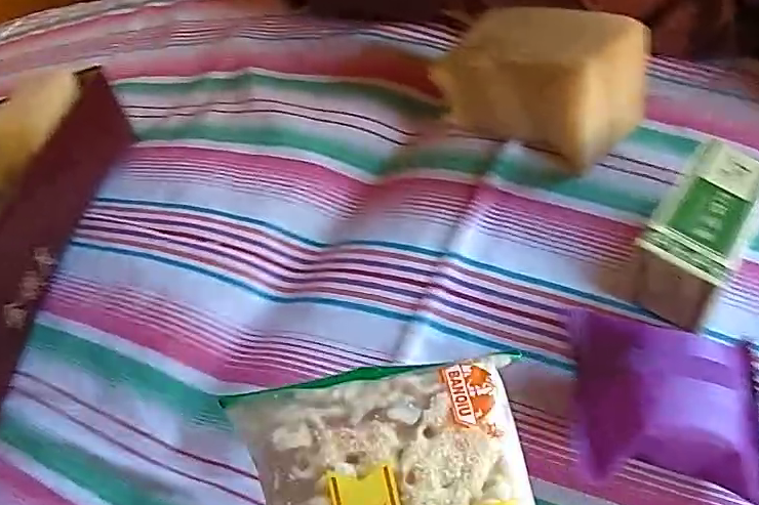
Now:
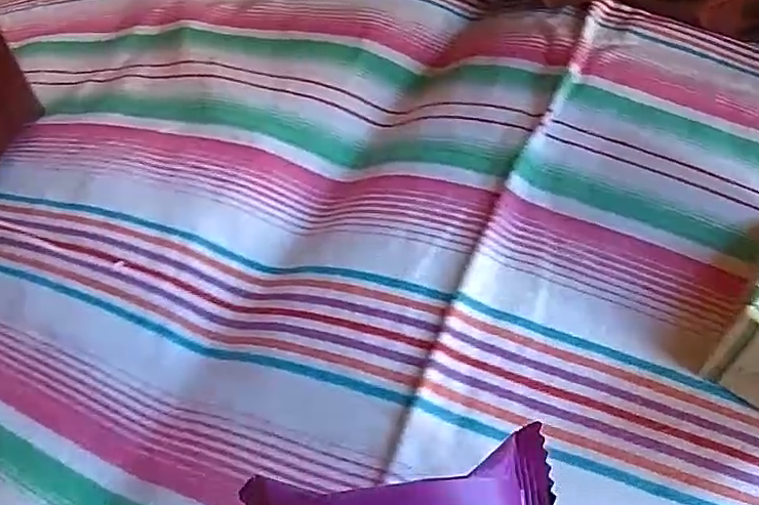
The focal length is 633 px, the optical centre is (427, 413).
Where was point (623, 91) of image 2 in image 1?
hidden
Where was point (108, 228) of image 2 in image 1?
[199, 219]
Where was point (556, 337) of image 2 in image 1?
[518, 278]
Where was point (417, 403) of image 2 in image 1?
[418, 319]
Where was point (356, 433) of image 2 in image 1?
[376, 340]
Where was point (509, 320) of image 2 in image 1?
[485, 267]
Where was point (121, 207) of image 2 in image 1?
[209, 205]
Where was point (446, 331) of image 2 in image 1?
[440, 275]
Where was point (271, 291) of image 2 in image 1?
[321, 258]
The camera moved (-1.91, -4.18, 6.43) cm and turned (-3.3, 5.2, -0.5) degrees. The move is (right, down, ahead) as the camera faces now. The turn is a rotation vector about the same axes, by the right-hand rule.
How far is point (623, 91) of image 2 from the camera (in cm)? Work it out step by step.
Same point in image 1: hidden, so can't triangulate
Depth by eye ≈ 19.1 cm
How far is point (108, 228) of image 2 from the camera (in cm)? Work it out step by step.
Same point in image 1: (199, 219)
Lens distortion: too large to triangulate
Depth by eye ≈ 18.0 cm
